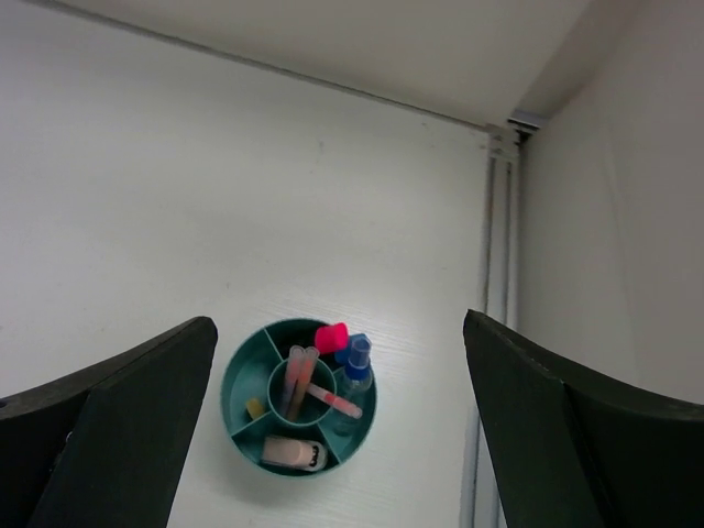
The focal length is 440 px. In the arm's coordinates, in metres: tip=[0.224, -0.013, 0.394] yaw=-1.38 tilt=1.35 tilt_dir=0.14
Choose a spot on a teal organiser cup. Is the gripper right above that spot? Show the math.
Teal organiser cup: at (255, 371)
Where the gripper would land: (296, 425)
Offset right in the image: about -0.044 m
Offset up in the image: about 0.063 m
Image right, in the arm's axes = (cos(yaw), sin(yaw)) = (cos(-1.38), sin(-1.38)) = (0.190, -0.982)
Image up, in the arm's axes = (-sin(yaw), cos(yaw)) = (0.982, 0.190)
Move = offset right * image right + offset up * image up = -0.044 * (0.190, -0.982) + 0.063 * (0.982, 0.190) = (0.054, 0.055) m
Target = tip + move = (0.224, -0.013) + (0.054, 0.055) = (0.278, 0.042) m
Length of the move = sqrt(0.054^2 + 0.055^2) = 0.077 m
Lined up (within 0.02 m)? 0.077 >= 0.02, so no
